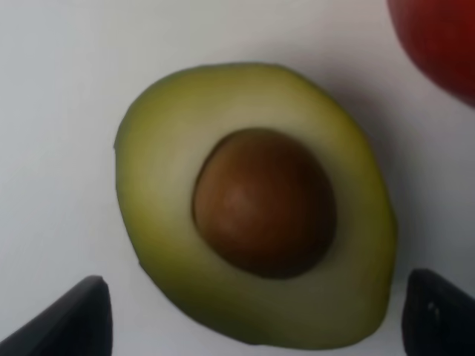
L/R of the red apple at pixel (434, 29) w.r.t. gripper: right
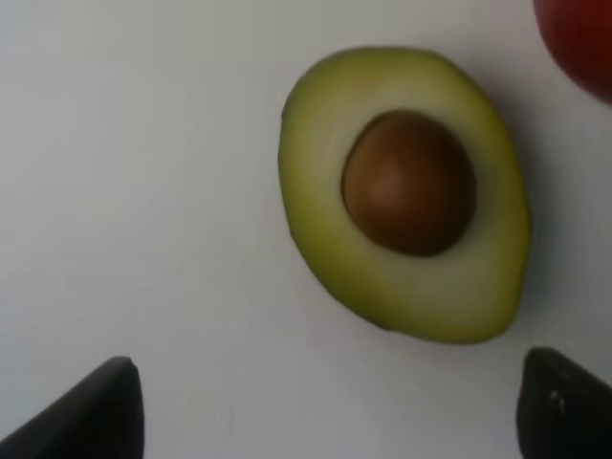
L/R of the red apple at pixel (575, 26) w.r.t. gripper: right
